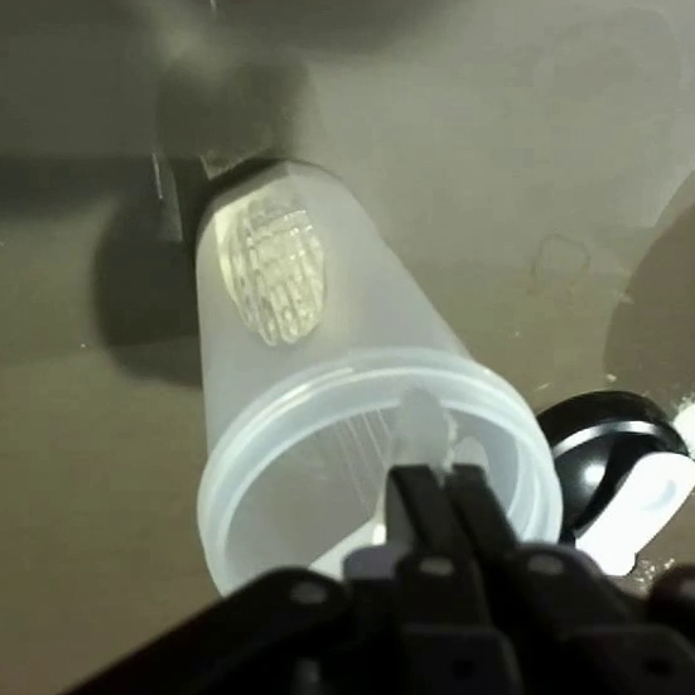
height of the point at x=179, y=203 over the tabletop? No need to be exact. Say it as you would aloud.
Zero millimetres
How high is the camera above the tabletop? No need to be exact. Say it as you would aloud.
Three hundred fifty millimetres
